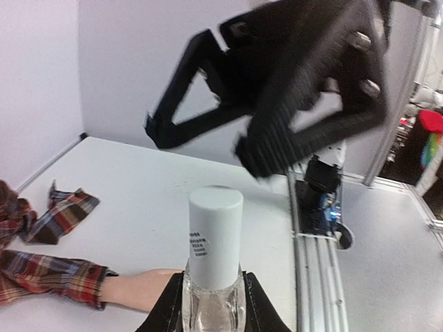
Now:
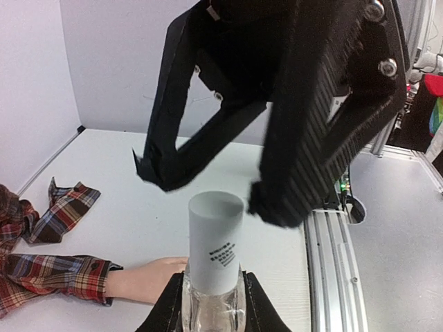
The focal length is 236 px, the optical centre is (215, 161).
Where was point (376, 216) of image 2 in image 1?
[364, 244]
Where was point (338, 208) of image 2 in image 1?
[327, 234]
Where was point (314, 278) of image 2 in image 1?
[301, 298]
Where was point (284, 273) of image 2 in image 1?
[273, 292]
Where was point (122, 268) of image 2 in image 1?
[117, 274]
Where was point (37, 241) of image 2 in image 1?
[34, 241]
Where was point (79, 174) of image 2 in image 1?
[79, 180]
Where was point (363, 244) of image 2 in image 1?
[349, 269]
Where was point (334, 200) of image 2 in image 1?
[324, 226]
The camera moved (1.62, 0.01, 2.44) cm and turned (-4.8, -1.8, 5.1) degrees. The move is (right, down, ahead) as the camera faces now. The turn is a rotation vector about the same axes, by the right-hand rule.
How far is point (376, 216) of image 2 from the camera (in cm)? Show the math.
Same point in image 1: (364, 244)
Lens distortion: too large to triangulate
Depth: about 44.9 cm
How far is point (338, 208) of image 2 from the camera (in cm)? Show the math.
Same point in image 1: (327, 234)
Lens distortion: too large to triangulate
Depth: about 47.3 cm
